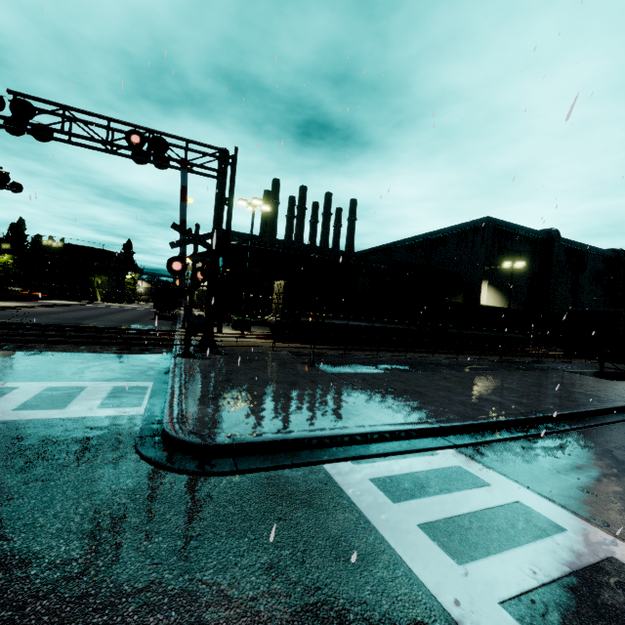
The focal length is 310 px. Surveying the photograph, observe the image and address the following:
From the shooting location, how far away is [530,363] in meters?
23.2

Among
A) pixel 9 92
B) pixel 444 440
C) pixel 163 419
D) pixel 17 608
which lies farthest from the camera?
pixel 9 92

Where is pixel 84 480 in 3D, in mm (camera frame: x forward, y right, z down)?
(4062, -2964, 2190)

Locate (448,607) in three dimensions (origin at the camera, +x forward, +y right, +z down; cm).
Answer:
(271, 118, 256)

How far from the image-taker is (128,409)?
22.1ft

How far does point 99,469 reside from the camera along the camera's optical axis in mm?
4359

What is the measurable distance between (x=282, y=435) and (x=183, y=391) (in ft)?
11.1

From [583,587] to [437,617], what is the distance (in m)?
1.67

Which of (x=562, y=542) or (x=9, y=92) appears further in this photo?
(x=9, y=92)

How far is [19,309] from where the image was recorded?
3200cm

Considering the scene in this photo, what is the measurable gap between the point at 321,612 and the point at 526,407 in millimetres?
8680

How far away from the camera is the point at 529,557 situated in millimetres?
3404

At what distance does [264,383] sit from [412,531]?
235 inches

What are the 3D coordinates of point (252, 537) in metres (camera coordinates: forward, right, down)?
(3.33, -0.64, 2.40)

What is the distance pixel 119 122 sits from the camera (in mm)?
11906

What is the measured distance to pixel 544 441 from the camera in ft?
22.9

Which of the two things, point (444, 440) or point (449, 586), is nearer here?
point (449, 586)

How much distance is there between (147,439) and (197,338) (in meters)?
13.8

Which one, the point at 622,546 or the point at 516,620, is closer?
the point at 516,620

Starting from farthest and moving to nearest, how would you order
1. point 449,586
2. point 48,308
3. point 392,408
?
point 48,308 > point 392,408 > point 449,586

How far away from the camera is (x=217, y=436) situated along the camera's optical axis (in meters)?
5.11

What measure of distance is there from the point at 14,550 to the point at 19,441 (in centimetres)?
274

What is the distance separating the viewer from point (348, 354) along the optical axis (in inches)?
683
